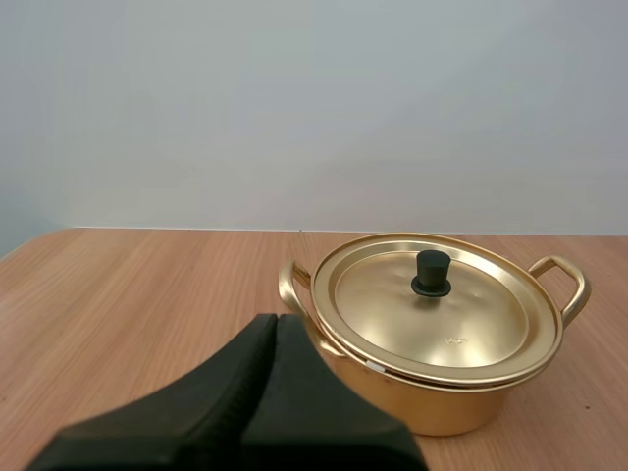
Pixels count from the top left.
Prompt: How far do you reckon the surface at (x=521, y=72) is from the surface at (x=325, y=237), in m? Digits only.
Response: 0.294

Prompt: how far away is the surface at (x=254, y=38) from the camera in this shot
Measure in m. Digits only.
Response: 0.405

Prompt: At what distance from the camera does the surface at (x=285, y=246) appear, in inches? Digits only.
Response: 18.5

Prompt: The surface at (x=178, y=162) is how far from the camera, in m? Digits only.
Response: 0.471

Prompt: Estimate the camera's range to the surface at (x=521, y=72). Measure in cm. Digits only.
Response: 41.9

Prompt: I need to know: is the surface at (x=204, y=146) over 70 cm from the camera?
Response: No

